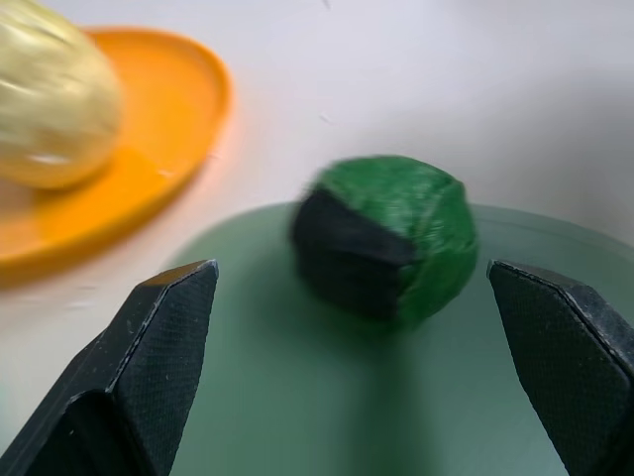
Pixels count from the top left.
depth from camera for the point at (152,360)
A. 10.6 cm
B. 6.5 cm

B

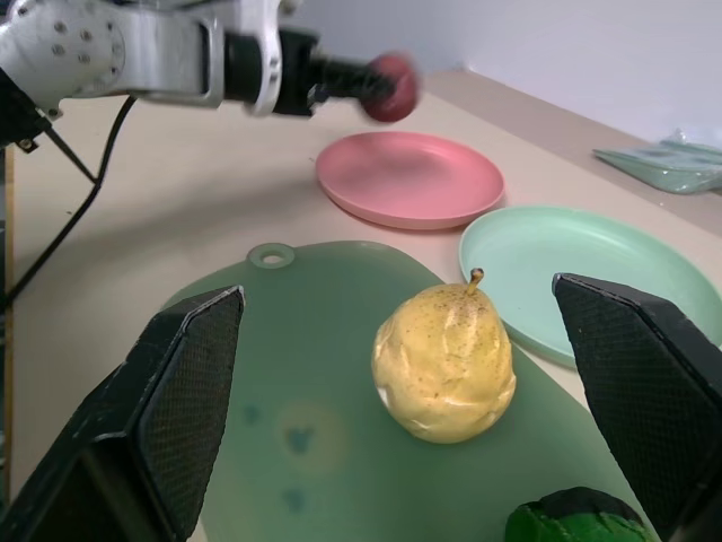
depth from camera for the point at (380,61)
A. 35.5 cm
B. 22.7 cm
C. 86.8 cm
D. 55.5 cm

A

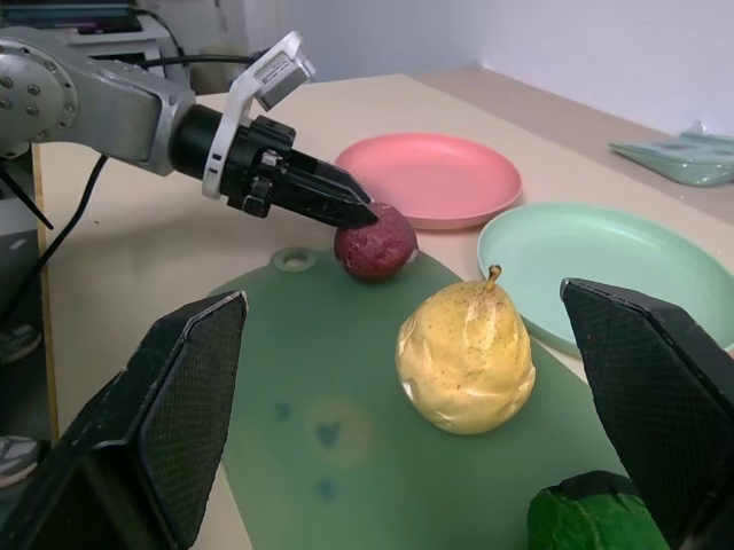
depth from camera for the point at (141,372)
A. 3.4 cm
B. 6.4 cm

B

